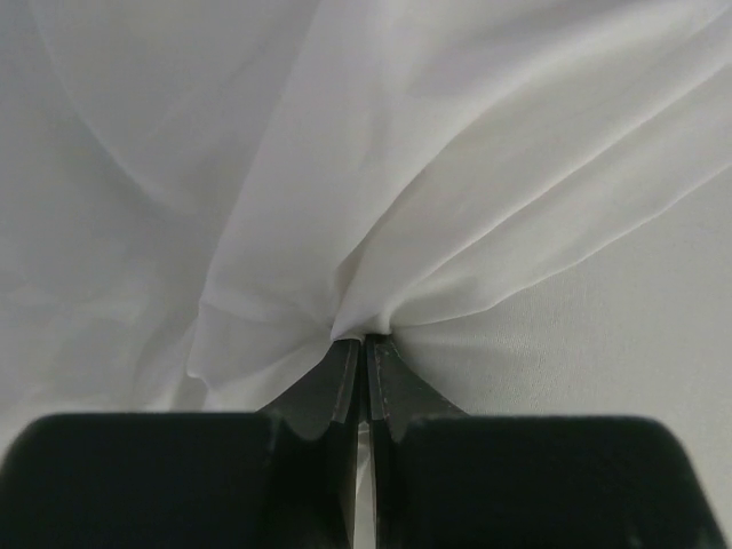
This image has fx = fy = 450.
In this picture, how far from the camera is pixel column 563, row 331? Roughly 196 millimeters from the viewpoint.
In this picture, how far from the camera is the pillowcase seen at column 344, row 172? Roughly 182 millimeters from the viewpoint.
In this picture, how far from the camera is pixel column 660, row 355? Roughly 197 millimeters from the viewpoint.
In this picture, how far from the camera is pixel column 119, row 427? Roughly 34 millimeters from the viewpoint.
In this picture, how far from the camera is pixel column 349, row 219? Roughly 186 millimeters from the viewpoint.
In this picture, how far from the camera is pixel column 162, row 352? Roughly 215 millimeters from the viewpoint.
